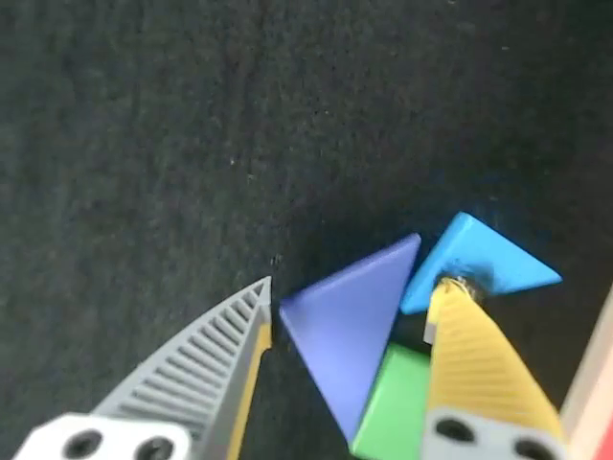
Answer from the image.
Checking: how far is the blue triangle at x=484, y=264 from my camera right now?
A. 125 millimetres
B. 79 millimetres
C. 50 millimetres
D. 32 millimetres
Answer: A
Checking: how far is the purple triangle at x=351, y=325 from my camera right now?
A. 124 millimetres
B. 73 millimetres
Answer: A
Checking: how far is pixel x=241, y=308 from my camera right now?
A. 111 millimetres
B. 48 millimetres
C. 73 millimetres
D. 32 millimetres
Answer: A
